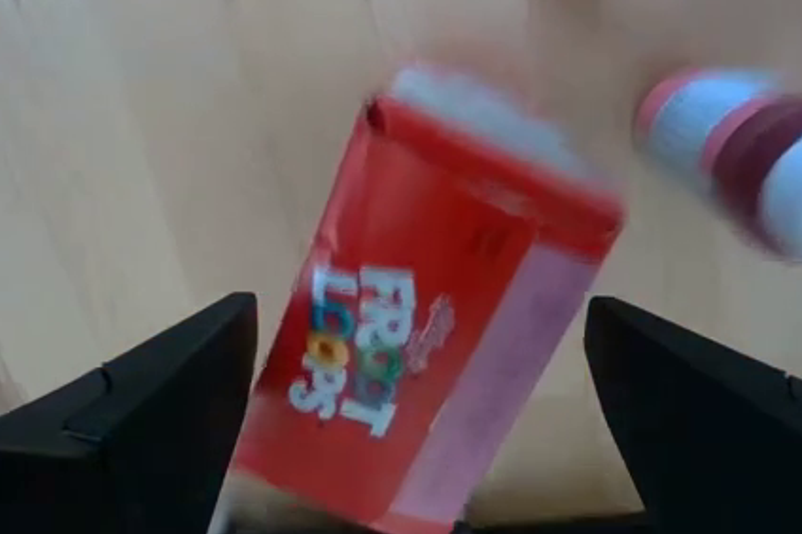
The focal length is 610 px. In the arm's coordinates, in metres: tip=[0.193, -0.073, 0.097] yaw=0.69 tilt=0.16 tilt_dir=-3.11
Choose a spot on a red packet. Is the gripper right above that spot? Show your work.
Red packet: pixel (473, 220)
Going straight down, the gripper lands at: (419, 321)
Gap right in the image ~ 0.008 m
Gap up in the image ~ 0.023 m
Image right, in the arm's axes = (cos(yaw), sin(yaw)) = (cos(0.69), sin(0.69)) = (0.771, 0.637)
Image up, in the arm's axes = (-sin(yaw), cos(yaw)) = (-0.637, 0.771)
Move = gap right * image right + gap up * image up = 0.008 * (0.771, 0.637) + 0.023 * (-0.637, 0.771) = (-0.008, 0.023) m
New position = tip + move = (0.193, -0.073) + (-0.008, 0.023) = (0.185, -0.050) m
Length of the move = sqrt((-0.008)**2 + 0.023**2) = 0.024 m
Lined up (within 0.02 m)? 0.024 >= 0.02, so no
